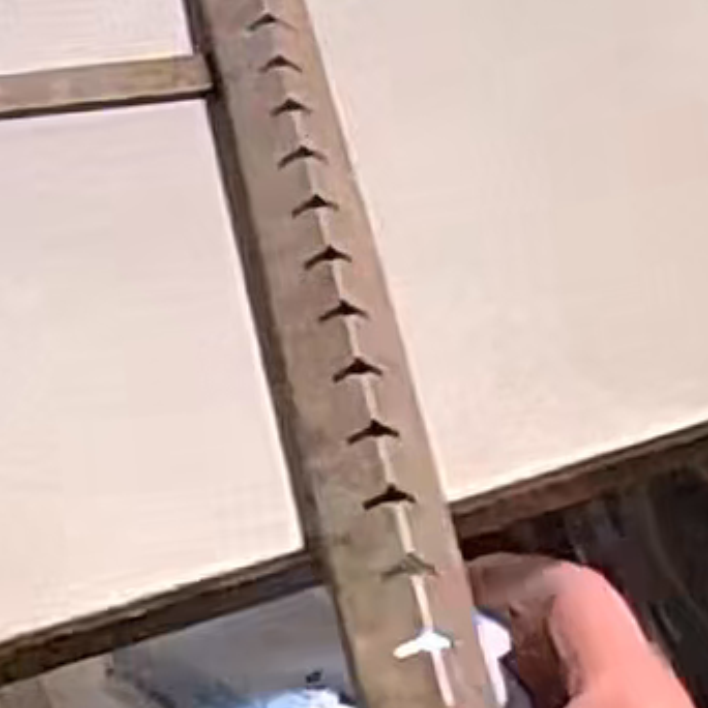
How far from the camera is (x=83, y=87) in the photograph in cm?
44.2

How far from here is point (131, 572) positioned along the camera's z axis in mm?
493

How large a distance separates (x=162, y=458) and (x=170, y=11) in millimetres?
154

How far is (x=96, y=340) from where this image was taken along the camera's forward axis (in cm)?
49.0

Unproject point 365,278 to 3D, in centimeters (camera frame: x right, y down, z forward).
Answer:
(0.3, -2.1, 39.8)

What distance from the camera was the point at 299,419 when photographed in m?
0.37

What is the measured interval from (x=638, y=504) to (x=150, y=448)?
0.782 ft

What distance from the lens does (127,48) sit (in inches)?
18.76

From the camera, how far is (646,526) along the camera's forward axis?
631mm

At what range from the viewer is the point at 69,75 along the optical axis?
0.44 m

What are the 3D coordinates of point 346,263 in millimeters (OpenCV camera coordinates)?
(-2, -24, 390)

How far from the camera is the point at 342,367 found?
1.216 ft

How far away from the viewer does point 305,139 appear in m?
0.41

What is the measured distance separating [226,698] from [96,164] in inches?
7.27

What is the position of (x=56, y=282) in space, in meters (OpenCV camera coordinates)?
(-0.102, -0.025, 0.485)
